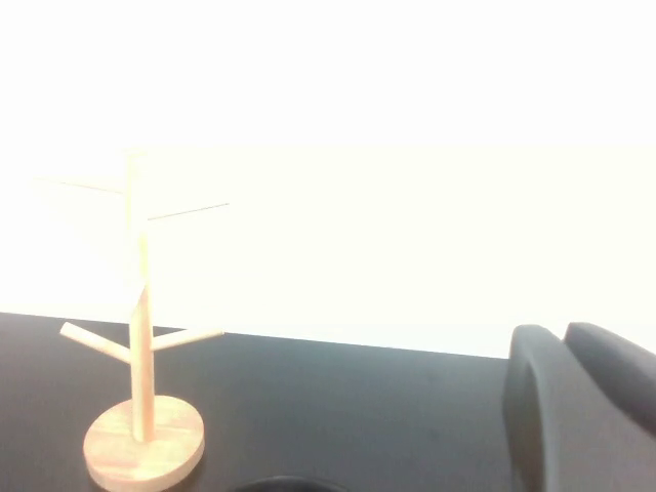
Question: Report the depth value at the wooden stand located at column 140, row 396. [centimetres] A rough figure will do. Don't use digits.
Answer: sixty-one centimetres

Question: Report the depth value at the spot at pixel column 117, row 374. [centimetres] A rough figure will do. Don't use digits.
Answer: seventy-five centimetres

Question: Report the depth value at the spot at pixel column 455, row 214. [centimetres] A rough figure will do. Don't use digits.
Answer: seventy-five centimetres

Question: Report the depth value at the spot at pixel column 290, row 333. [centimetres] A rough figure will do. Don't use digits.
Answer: eighty-five centimetres

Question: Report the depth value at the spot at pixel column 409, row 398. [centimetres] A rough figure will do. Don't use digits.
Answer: seventy-three centimetres

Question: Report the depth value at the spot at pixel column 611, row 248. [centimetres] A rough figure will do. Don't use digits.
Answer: seventy-five centimetres

